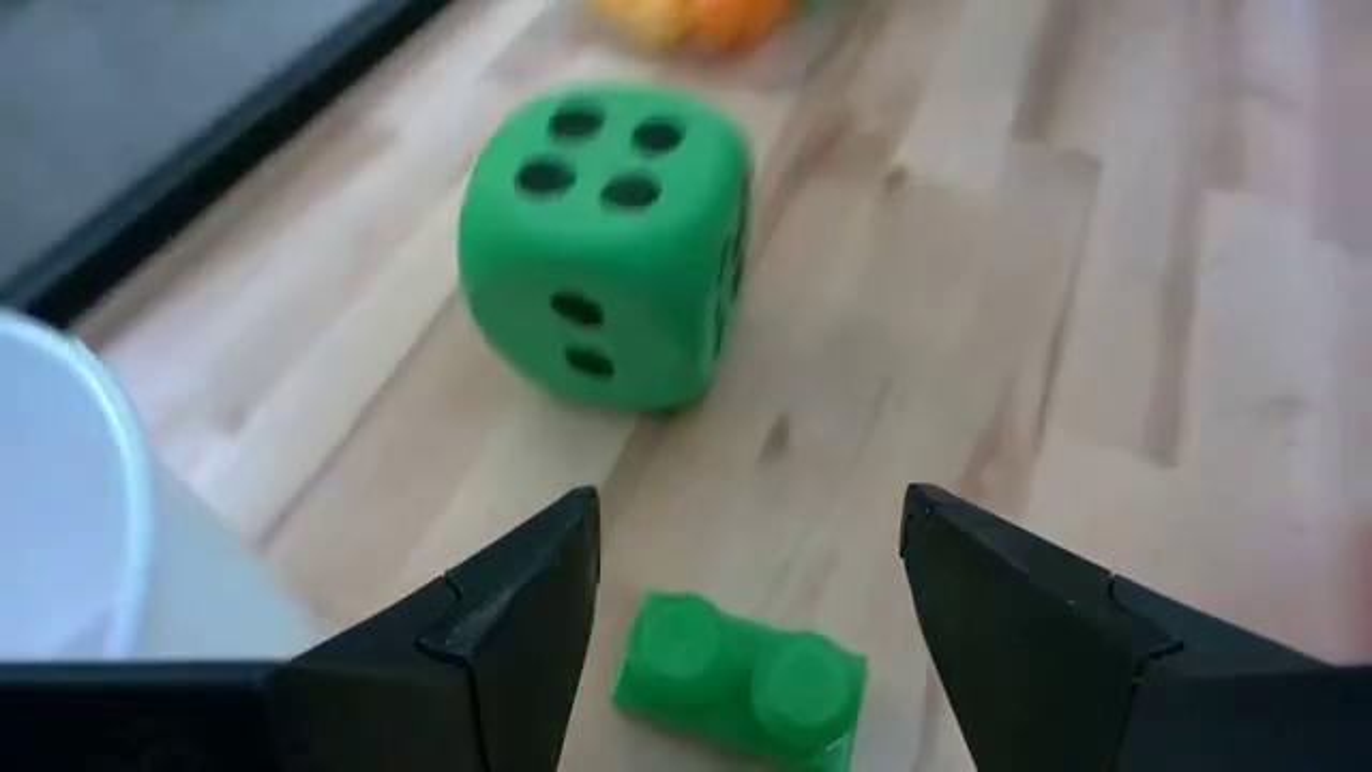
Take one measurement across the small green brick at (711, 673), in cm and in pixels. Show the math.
Physical span ≈ 5.7 cm
Opposite edges: (627, 648), (859, 719)
Apparent span = √((859 − 627)² + (719 − 648)²) = 243 px
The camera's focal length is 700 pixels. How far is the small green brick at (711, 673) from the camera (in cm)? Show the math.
Depth = focal length × physical span / apparent span = 700 × 5.7 / 243 = 16.4 cm
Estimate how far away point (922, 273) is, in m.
0.281
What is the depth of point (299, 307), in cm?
27.7
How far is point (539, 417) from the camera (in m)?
0.248
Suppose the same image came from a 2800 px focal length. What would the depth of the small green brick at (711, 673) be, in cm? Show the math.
Depth = focal length × physical span / apparent span = 2800 × 5.7 / 243 = 65.7 cm
